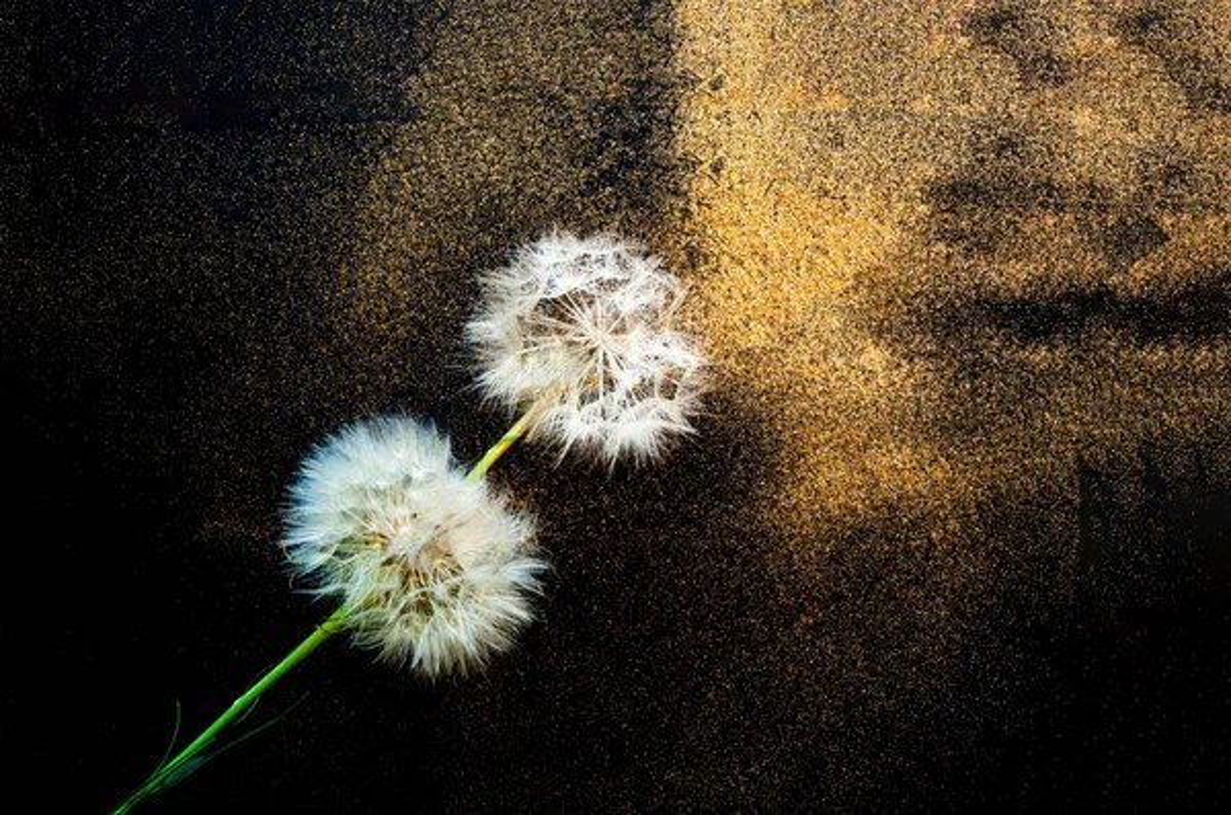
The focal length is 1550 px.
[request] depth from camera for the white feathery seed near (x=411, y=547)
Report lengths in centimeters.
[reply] The camera is 40.3 cm from the white feathery seed near (x=411, y=547).
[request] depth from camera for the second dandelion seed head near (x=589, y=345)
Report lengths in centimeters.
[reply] The camera is 43.0 cm from the second dandelion seed head near (x=589, y=345).
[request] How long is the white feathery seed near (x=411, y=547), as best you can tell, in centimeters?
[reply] Estimated 7.3 cm.
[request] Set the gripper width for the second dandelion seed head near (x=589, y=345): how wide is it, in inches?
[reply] Best guess: 2.7 in.
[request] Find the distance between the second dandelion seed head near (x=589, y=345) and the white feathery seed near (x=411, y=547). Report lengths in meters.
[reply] It's about 0.075 m.
